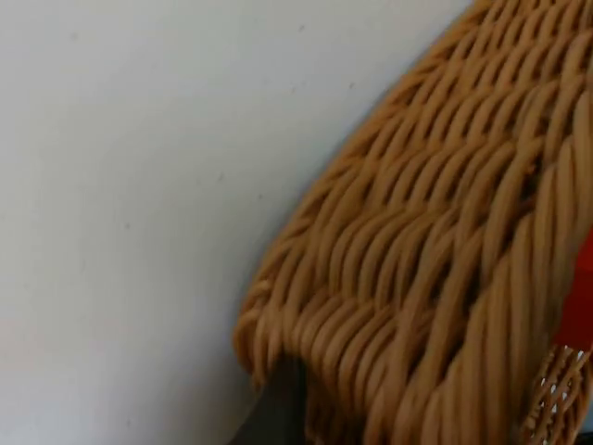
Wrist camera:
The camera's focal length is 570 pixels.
[INFO] pixel (107, 432) depth: 12.9cm
[INFO] pixel (5, 105) camera range: 9.6cm
[INFO] pixel (107, 387) or pixel (457, 398) in front: pixel (457, 398)
[INFO] pixel (107, 387) → pixel (5, 105) length: 6.4cm
[INFO] measured depth of pixel (158, 158): 12.1cm
[INFO] depth at pixel (25, 176): 10.1cm
[INFO] measured depth of pixel (235, 21): 12.6cm
